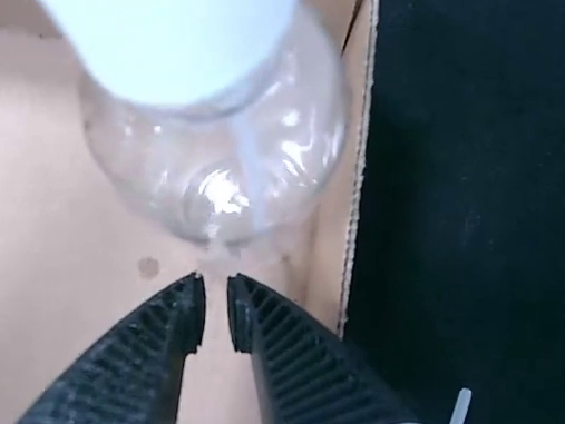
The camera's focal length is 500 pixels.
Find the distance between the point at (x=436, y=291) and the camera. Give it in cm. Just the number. 16
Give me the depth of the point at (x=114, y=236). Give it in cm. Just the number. 16
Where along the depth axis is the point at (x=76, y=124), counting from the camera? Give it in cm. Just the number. 16
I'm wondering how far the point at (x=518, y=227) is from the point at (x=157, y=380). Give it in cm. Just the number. 12
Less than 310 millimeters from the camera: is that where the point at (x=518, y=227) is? Yes
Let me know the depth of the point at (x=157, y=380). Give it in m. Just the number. 0.09
